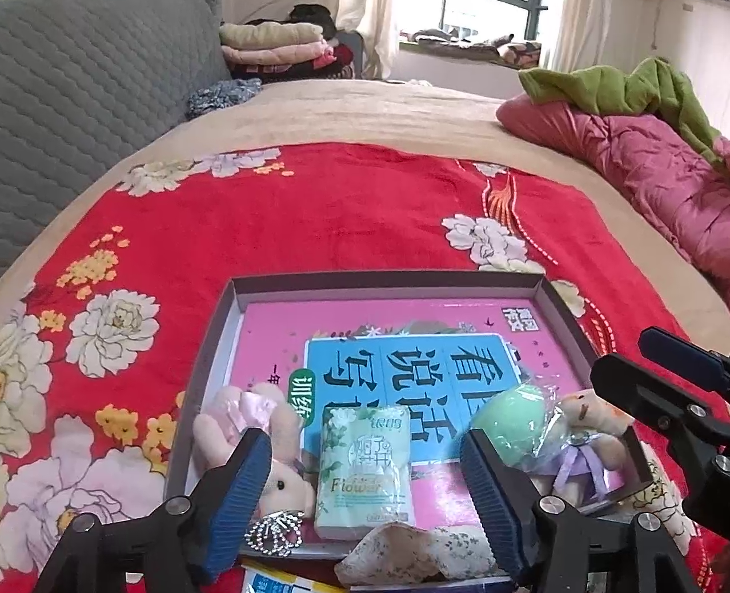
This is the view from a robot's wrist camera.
- 3D distance between the green tissue pack seen at (365, 480) and point (341, 441): 0.03 metres
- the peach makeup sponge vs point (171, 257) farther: Not in view
- point (291, 216) z-depth: 0.42 metres
- measured depth of point (480, 528): 0.12 metres
